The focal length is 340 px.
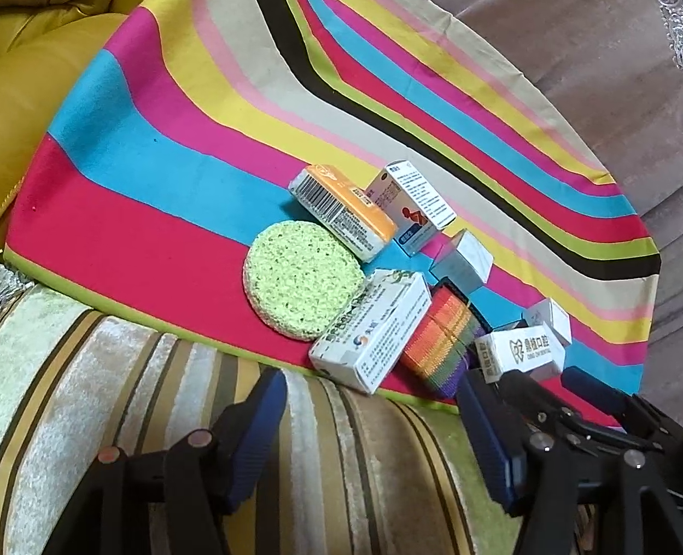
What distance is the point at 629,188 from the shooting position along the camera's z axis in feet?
1.810

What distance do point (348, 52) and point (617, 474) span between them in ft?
1.733

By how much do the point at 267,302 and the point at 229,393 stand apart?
6.3 centimetres

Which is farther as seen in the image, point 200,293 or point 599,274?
point 599,274

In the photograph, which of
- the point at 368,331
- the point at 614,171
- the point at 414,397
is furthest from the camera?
the point at 614,171

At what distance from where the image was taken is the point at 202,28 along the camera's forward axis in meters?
0.209

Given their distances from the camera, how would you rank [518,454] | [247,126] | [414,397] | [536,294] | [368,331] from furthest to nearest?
[536,294] > [247,126] > [414,397] > [368,331] > [518,454]

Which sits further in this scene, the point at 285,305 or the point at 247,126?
the point at 247,126

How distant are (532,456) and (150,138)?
0.272 m

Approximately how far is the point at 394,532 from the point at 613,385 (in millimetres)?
513

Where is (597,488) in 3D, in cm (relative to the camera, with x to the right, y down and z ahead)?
(6.2, 5.2, 5.3)

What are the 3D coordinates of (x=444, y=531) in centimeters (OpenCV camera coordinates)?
(3.8, 10.0, 10.0)

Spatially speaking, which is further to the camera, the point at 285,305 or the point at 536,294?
the point at 536,294

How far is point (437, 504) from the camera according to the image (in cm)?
11.1

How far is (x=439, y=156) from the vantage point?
419 mm

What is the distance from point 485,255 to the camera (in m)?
0.277

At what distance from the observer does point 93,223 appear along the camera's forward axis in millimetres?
158

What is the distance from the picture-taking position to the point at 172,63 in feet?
0.660

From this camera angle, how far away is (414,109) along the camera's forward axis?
46.3cm

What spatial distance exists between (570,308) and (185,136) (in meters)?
0.513

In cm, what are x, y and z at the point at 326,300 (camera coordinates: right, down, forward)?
(-0.9, 1.3, 19.6)

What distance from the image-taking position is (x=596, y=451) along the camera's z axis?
0.093 meters

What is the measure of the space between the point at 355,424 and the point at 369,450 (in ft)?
0.049
